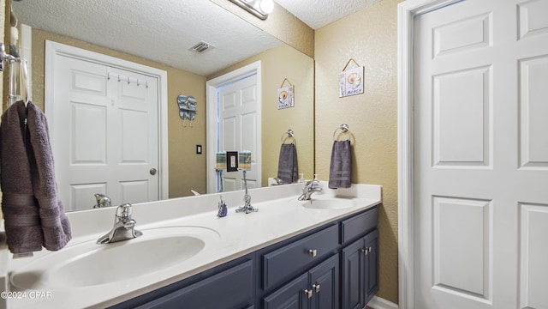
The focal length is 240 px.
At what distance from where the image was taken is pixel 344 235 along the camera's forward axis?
1.30 meters

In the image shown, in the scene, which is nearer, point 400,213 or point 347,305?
point 347,305

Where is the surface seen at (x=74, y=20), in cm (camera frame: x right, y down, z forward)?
(-76, -51, 92)

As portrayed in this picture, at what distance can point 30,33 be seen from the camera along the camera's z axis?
84 centimetres

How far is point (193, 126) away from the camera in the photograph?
1.30 m

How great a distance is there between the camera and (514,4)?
125 centimetres

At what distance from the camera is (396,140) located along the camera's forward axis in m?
1.58

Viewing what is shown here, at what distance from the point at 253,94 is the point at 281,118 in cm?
32

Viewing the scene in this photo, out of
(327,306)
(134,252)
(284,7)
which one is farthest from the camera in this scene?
(284,7)

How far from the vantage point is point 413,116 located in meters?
1.55

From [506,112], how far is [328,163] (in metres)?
1.09

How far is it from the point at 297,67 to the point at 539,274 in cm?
187

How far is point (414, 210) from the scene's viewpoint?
1.56m

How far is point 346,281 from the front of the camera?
131 centimetres

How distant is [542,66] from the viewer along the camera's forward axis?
1195 mm

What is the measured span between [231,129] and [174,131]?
0.36 m

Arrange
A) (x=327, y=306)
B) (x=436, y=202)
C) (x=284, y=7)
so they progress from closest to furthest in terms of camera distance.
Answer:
1. (x=327, y=306)
2. (x=436, y=202)
3. (x=284, y=7)

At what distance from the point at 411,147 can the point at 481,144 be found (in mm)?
343

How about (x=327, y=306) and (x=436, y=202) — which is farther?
(x=436, y=202)

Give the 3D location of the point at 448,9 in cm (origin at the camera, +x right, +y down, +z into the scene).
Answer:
(104, -86, 143)

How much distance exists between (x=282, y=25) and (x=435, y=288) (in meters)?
2.04

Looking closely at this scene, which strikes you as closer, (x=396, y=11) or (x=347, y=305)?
(x=347, y=305)

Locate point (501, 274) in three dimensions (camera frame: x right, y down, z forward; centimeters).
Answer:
(122, 64, 129)
